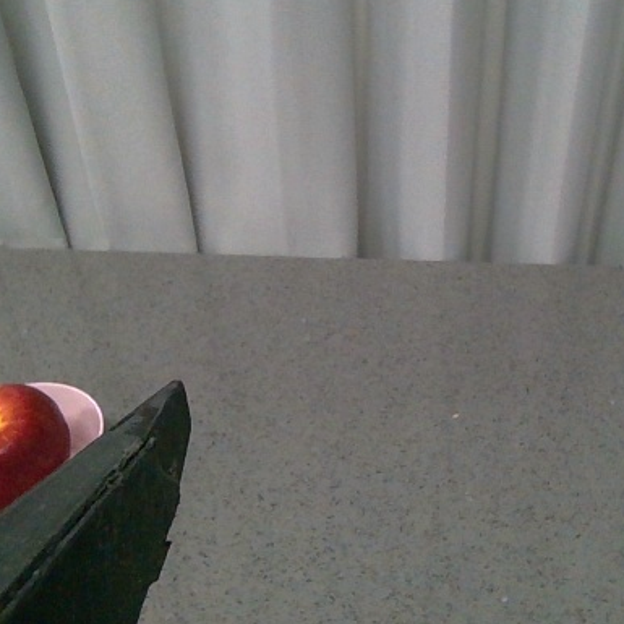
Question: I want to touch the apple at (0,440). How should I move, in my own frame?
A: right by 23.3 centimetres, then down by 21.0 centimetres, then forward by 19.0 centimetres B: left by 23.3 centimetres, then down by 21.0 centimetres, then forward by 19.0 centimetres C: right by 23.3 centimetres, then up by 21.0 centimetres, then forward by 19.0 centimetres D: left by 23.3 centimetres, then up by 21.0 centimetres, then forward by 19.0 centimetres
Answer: B

